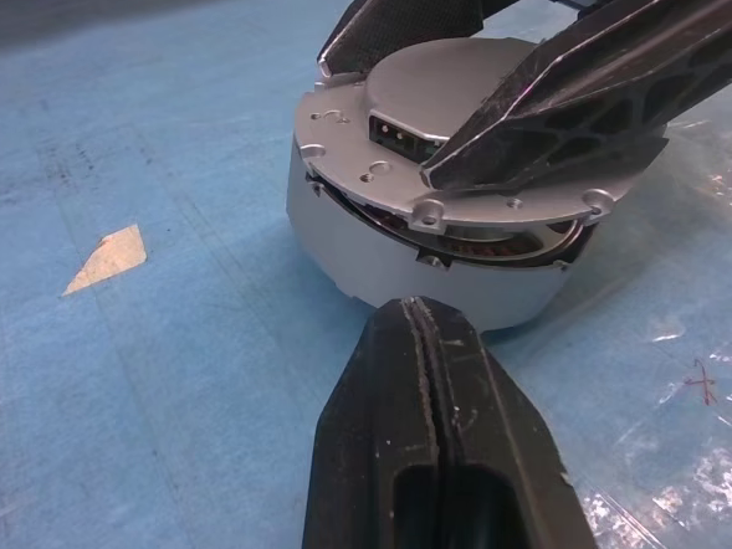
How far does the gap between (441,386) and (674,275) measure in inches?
4.91

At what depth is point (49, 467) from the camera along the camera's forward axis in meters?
0.121

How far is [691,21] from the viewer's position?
88mm

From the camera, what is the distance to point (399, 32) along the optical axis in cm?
13.9

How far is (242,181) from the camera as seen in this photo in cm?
20.9

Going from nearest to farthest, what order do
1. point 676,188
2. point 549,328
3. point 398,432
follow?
point 398,432 → point 549,328 → point 676,188

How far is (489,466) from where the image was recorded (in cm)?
5.7

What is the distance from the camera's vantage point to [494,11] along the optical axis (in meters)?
0.147

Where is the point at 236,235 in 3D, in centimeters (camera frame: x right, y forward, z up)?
(-4.8, 18.3, 1.5)

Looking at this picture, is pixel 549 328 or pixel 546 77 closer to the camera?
pixel 546 77

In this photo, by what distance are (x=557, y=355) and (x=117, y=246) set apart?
0.513ft

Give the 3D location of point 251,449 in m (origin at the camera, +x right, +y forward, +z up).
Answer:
(-0.029, 0.123, -0.044)

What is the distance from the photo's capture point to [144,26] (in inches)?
14.13

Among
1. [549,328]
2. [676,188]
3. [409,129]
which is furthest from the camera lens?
[676,188]

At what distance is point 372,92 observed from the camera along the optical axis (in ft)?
0.402

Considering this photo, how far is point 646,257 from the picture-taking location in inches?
6.40

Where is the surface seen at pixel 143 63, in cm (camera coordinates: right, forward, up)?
(-14.2, 30.8, 13.5)

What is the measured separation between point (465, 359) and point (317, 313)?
0.086m

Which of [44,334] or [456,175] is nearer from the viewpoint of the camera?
[456,175]

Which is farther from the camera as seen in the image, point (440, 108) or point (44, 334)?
point (44, 334)

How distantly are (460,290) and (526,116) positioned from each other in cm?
4.6

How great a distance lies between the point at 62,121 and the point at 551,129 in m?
0.263

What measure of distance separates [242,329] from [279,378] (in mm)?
22
